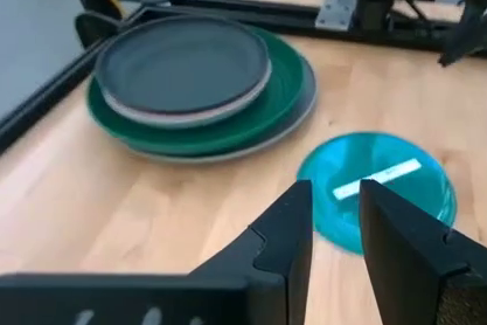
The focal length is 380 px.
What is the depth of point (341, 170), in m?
0.394
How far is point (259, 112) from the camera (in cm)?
42.6
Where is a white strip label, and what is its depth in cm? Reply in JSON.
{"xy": [409, 166], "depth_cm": 39.3}
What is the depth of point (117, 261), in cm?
32.4
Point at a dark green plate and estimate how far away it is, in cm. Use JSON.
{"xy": [204, 139], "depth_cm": 38.7}
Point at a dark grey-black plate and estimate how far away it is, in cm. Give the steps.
Location: (183, 63)
Opposite edges: (97, 65), (266, 65)
Size in the image = 266 − 97 = 169 px
Physical size ≈ 19.7 cm
Depth = focal length × physical size ÷ size in the image = 380 × 19.7 ÷ 169 = 44.3 cm
